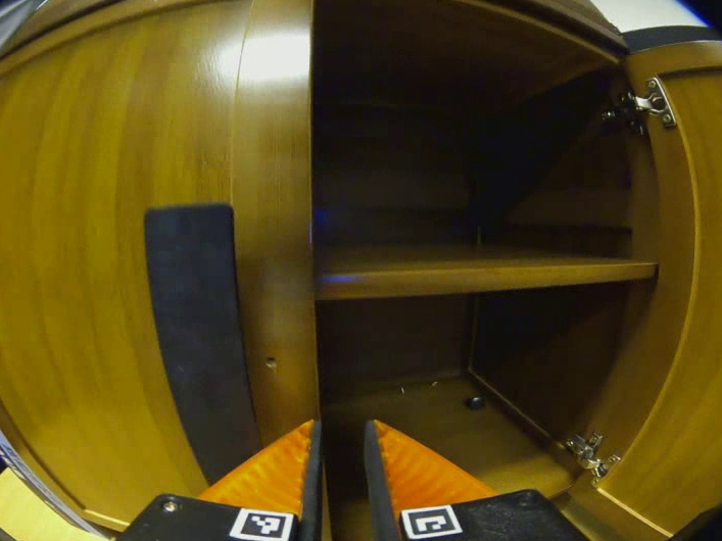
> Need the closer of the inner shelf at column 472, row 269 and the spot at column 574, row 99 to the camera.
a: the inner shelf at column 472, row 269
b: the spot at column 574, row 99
a: the inner shelf at column 472, row 269
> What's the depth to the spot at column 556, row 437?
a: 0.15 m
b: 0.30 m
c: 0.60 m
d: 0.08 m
b: 0.30 m
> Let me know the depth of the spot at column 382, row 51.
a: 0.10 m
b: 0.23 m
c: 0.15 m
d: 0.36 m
b: 0.23 m
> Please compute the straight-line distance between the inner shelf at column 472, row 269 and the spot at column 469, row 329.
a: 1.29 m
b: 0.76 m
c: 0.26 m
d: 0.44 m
d: 0.44 m
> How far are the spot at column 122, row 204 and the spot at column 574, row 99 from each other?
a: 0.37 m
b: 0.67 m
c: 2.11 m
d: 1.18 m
a: 0.37 m
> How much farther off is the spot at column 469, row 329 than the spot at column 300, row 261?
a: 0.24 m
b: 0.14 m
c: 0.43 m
c: 0.43 m
